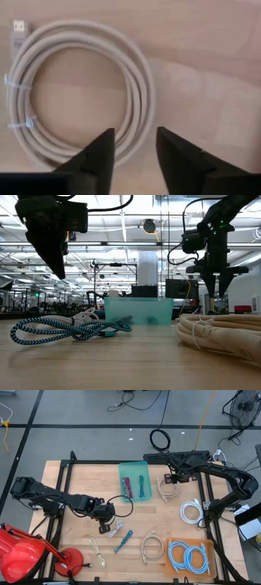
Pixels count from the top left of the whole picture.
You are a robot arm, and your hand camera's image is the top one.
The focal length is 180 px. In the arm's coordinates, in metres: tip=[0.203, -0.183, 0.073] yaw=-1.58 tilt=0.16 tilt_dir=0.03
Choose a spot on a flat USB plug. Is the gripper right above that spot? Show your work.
Flat USB plug: pixel (19, 26)
Where the gripper would land: (126, 106)
Error right in the picture ≈ -0.102 m
Error up in the picture ≈ 0.076 m
Picture right, in the arm's axes = (cos(yaw), sin(yaw)) = (cos(-1.58), sin(-1.58)) = (-0.009, -1.000)
Picture up, in the arm's axes = (-sin(yaw), cos(yaw)) = (1.000, -0.009)
Move = error right * picture right + error up * picture up = -0.102 * (-0.009, -1.000) + 0.076 * (1.000, -0.009) = (0.077, 0.101) m
Goal = tip + move = (0.203, -0.183) + (0.077, 0.101) = (0.280, -0.082) m
Distance to move = sqrt(0.077^2 + 0.101^2) = 0.127 m
Lined up (within 0.02 m)? 0.127 >= 0.02, so no
